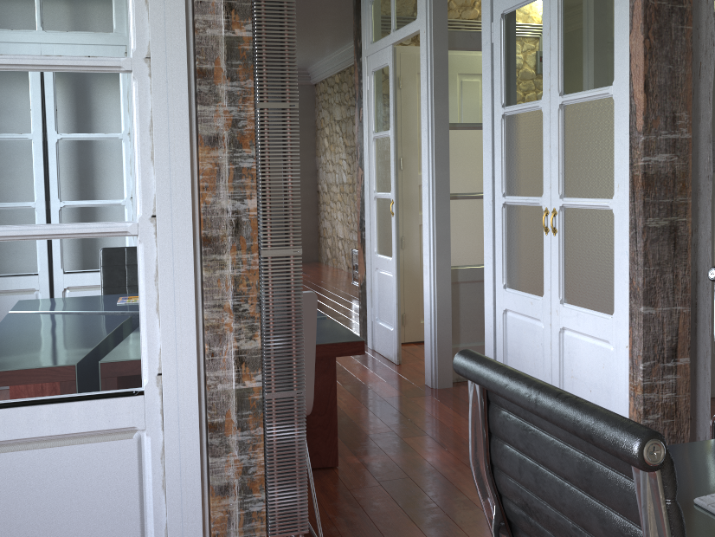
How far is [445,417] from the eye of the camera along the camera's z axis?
13.7 ft

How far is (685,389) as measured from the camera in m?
2.46

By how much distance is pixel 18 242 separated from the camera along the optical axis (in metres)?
1.94

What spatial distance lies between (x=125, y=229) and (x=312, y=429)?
5.57 ft

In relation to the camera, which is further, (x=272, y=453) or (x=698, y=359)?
(x=698, y=359)

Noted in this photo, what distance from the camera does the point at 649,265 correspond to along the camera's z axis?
7.79 feet

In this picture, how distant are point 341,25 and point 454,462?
6.09 meters

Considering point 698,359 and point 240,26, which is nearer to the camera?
point 240,26

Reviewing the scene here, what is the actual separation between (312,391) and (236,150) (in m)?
0.97

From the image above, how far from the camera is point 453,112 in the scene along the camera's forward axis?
469 cm

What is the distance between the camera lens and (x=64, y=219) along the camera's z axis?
1.97m

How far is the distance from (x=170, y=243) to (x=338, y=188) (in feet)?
29.2

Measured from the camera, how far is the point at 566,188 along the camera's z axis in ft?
10.7

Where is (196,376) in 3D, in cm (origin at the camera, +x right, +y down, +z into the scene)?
(-44, 29, 209)

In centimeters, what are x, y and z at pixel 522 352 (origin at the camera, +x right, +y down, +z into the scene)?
(78, 39, 369)

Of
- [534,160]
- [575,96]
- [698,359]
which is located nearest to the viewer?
[698,359]

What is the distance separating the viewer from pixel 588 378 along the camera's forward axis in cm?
319

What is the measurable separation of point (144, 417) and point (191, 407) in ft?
0.42

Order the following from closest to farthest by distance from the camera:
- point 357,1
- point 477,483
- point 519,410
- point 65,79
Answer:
point 519,410 → point 477,483 → point 65,79 → point 357,1

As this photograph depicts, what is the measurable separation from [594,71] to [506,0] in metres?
0.79

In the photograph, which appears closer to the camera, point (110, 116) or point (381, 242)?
point (110, 116)

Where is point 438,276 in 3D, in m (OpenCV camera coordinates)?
(0.49, 0.05, 4.65)

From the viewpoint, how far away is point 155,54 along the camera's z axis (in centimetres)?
197
